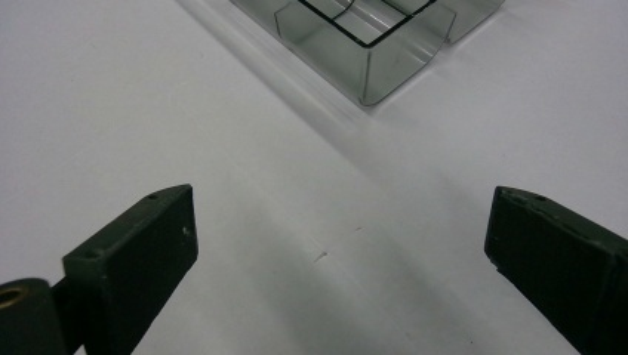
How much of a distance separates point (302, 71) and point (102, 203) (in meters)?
0.118

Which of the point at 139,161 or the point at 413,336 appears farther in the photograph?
the point at 139,161

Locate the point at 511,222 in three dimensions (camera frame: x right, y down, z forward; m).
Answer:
(0.052, 0.012, 0.085)

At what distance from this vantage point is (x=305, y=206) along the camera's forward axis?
0.141 metres

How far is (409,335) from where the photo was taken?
0.383 feet

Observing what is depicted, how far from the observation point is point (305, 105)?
0.164 m

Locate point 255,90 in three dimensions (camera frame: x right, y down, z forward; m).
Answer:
(-0.031, -0.046, 0.171)

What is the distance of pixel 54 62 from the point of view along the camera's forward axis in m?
0.190

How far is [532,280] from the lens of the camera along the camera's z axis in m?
0.079

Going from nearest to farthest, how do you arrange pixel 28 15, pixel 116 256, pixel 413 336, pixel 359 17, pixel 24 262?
pixel 116 256
pixel 413 336
pixel 24 262
pixel 359 17
pixel 28 15

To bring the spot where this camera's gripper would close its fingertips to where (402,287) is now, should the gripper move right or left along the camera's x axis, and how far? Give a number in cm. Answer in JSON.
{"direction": "right", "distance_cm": 2.5}

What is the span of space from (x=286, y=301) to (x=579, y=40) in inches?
7.86

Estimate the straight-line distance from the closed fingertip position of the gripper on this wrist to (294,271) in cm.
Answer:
3.9

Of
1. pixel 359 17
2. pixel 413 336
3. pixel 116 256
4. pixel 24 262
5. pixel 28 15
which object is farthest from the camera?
pixel 28 15

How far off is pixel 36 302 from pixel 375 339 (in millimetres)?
103

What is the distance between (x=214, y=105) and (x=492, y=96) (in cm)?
14.1

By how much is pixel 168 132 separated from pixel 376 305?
12.8 cm

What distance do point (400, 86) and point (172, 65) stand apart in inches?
5.02

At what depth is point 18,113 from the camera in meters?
0.175

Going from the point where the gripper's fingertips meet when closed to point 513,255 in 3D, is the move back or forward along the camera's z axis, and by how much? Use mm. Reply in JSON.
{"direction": "back", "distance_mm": 27}

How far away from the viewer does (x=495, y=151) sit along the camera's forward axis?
0.478 ft

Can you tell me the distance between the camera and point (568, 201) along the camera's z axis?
134mm

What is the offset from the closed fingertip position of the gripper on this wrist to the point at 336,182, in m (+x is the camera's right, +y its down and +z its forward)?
(0.002, -0.004, 0.032)

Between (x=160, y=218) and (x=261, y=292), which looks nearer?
(x=160, y=218)

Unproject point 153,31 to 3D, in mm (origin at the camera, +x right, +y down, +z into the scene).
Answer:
(-98, -89, 196)

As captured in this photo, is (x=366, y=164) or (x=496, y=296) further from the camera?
(x=366, y=164)

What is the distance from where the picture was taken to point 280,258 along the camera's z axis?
13.2 cm
